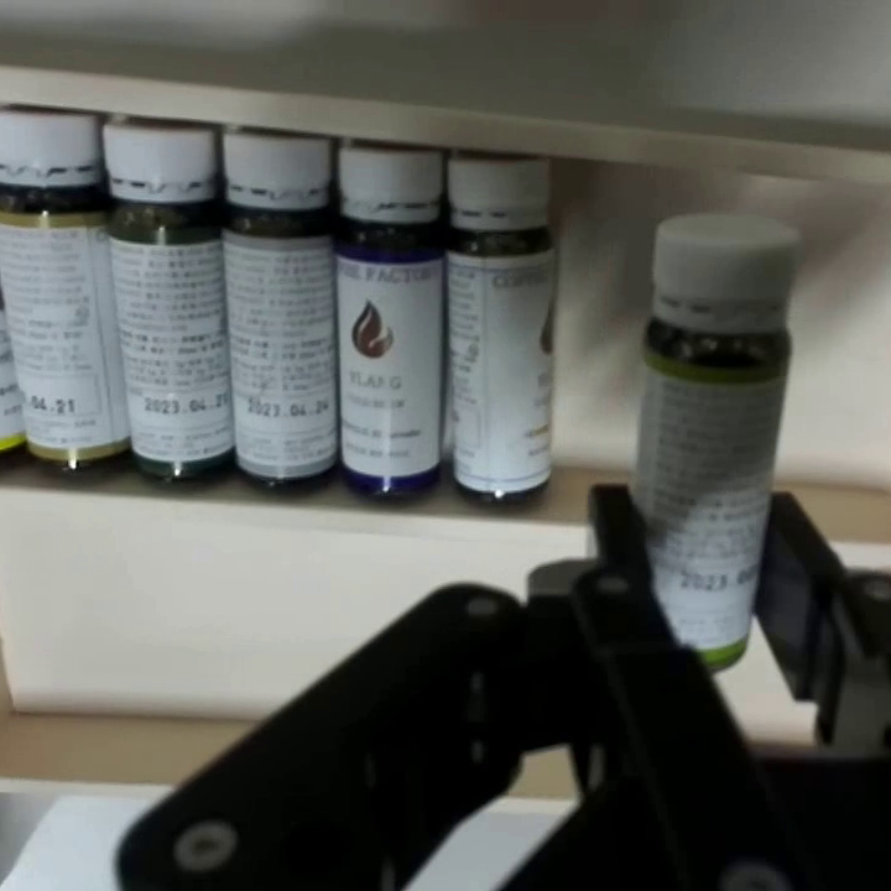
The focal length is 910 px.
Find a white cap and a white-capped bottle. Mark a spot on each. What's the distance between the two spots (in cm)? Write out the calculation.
White cap: pixel (723, 251), depth ≈ 14.6 cm
White-capped bottle: pixel (498, 187), depth ≈ 18.6 cm
Difference across the image ≈ 4.4 cm
Depth difference = 18.6 - 14.6 = 4.0 cm
Straight-line distance = √(difference across the image² + depth difference²) = √(4.4² + 4.0²) = 5.9 cm
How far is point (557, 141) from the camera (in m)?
0.18
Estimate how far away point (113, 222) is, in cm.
19.0
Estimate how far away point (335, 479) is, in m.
0.22
